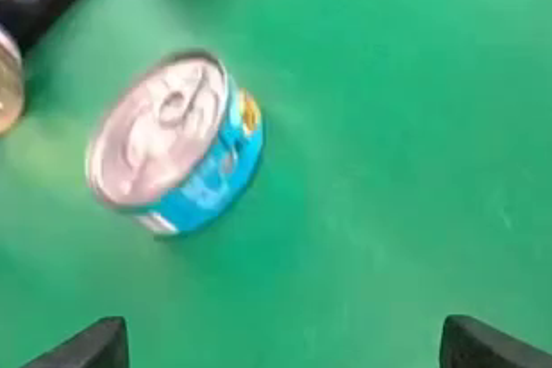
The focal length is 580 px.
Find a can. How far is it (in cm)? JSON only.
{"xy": [177, 142], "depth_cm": 25.3}
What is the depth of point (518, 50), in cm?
21.4
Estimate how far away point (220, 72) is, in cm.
25.5
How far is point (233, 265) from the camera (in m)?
0.248
